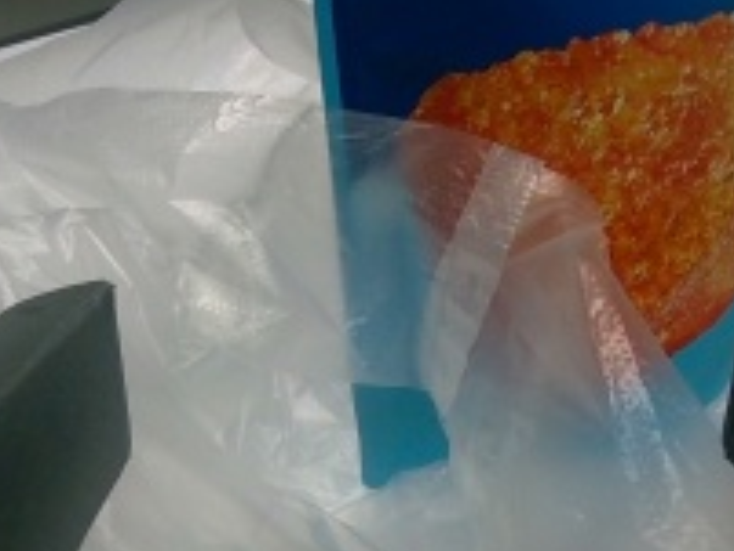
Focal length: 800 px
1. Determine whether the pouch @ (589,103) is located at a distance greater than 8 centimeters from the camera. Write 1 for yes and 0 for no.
1
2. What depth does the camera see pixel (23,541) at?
7.7 centimeters
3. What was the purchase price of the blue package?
The price of the package cannot be determined from this photo.
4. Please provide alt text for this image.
Clear plastic lies over part of a blue package with a picture of breaded food.
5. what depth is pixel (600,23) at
13.6 centimeters
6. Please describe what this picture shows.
The picture shows a close-up of crumpled, translucent plastic partly covering a blue package printed with a golden-orange, crumb-coated food item, with dark gripper parts at the edges.
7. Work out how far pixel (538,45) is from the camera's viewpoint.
13.4 centimeters
